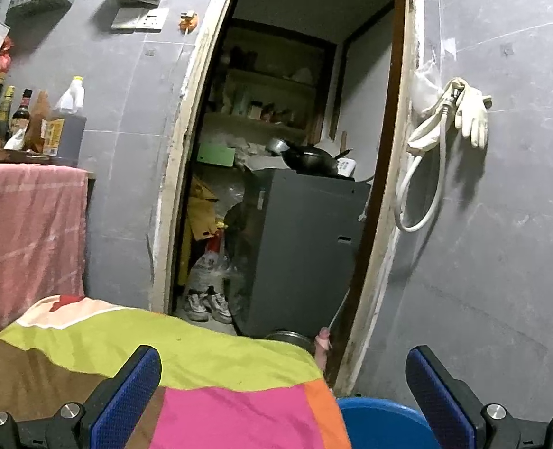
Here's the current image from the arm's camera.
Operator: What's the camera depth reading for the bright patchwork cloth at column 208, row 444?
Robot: That's 0.207 m.
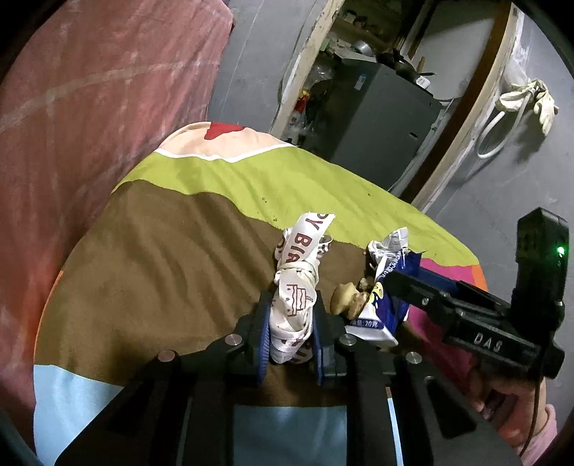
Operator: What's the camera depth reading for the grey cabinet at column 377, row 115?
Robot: That's 0.889 m.
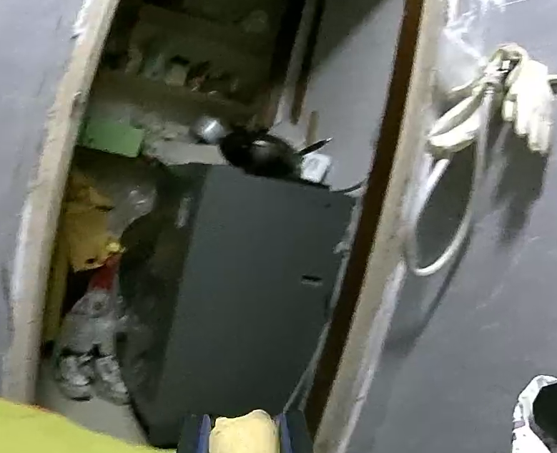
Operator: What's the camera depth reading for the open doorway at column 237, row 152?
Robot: That's 1.409 m.
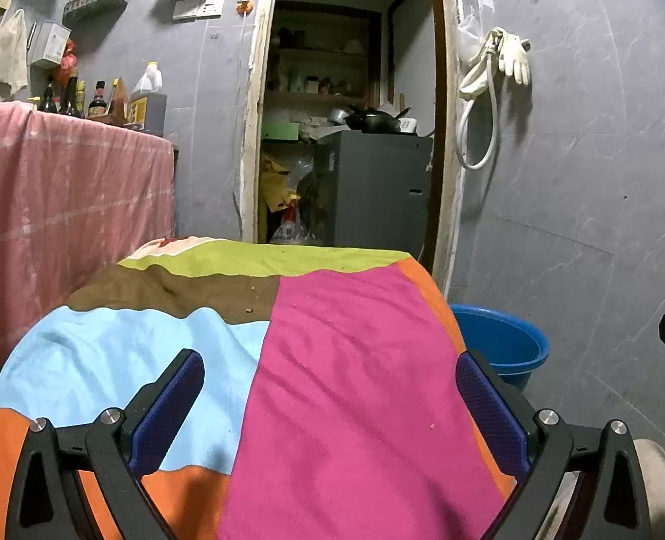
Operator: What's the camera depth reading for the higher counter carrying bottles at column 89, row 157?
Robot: That's 0.318 m.
